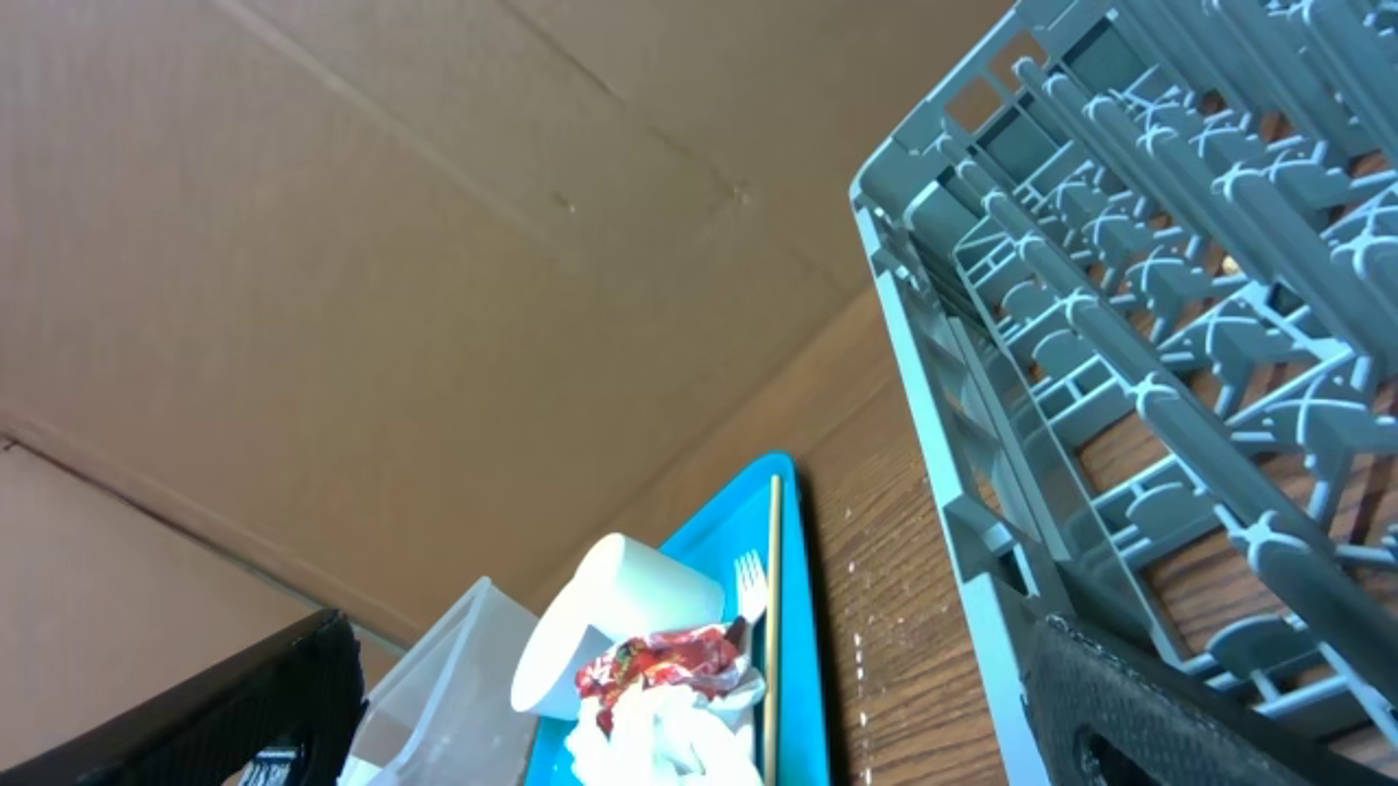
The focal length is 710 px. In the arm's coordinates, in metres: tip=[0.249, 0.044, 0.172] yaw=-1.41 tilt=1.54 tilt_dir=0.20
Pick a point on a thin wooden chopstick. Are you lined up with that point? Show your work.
Thin wooden chopstick: at (774, 520)
Where the gripper would land, going straight down: below the image
Gap right in the image ≈ -0.133 m
Gap up in the image ≈ 0.303 m
Image right, in the arm's axes = (cos(yaw), sin(yaw)) = (cos(-1.41), sin(-1.41)) = (0.160, -0.987)
Image up, in the arm's axes = (-sin(yaw), cos(yaw)) = (0.987, 0.160)
Move = gap right × image right + gap up × image up = -0.133 × (0.160, -0.987) + 0.303 × (0.987, 0.160) = (0.278, 0.180) m
New position = tip + move = (0.249, 0.044) + (0.278, 0.180) = (0.527, 0.224) m
Length of the move = √(0.278² + 0.180²) = 0.331 m
Lined up (within 0.02 m)? 0.331 ≥ 0.02, so no
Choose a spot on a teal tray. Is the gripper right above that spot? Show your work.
Teal tray: at (726, 531)
Where the gripper would land, going straight down: below the image
Gap right in the image ≈ -0.192 m
Gap up in the image ≈ 0.358 m
Image right, in the arm's axes = (cos(yaw), sin(yaw)) = (cos(-1.41), sin(-1.41)) = (0.160, -0.987)
Image up, in the arm's axes = (-sin(yaw), cos(yaw)) = (0.987, 0.160)
Move = gap right × image right + gap up × image up = -0.192 × (0.160, -0.987) + 0.358 × (0.987, 0.160) = (0.323, 0.247) m
New position = tip + move = (0.249, 0.044) + (0.323, 0.247) = (0.572, 0.291) m
Length of the move = √(0.323² + 0.247²) = 0.407 m
Lined up (within 0.02 m)? 0.407 ≥ 0.02, so no
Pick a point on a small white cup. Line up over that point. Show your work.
Small white cup: at (652, 597)
Where the gripper would land, going straight down: below the image
Gap right in the image ≈ -0.214 m
Gap up in the image ≈ 0.274 m
Image right, in the arm's axes = (cos(yaw), sin(yaw)) = (cos(-1.41), sin(-1.41)) = (0.160, -0.987)
Image up, in the arm's axes = (-sin(yaw), cos(yaw)) = (0.987, 0.160)
Move = gap right × image right + gap up × image up = -0.214 × (0.160, -0.987) + 0.274 × (0.987, 0.160) = (0.236, 0.255) m
New position = tip + move = (0.249, 0.044) + (0.236, 0.255) = (0.485, 0.299) m
Length of the move = √(0.236² + 0.255²) = 0.347 m
Lined up before the move (within 0.02 m)? 0.347 ≥ 0.02, so no
